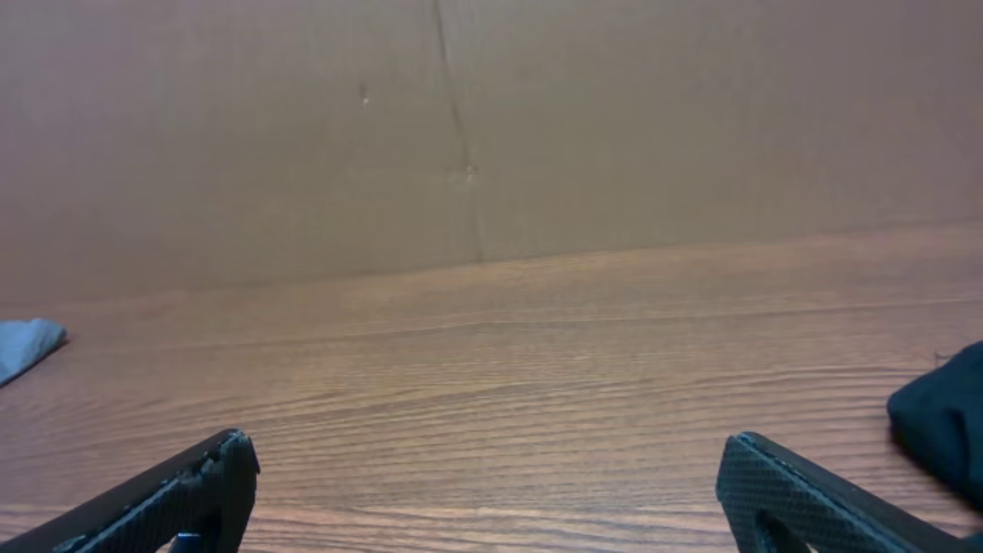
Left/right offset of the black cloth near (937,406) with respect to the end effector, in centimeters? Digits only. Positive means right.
24.6

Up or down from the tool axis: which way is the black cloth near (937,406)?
down

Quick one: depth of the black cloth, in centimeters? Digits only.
27.1

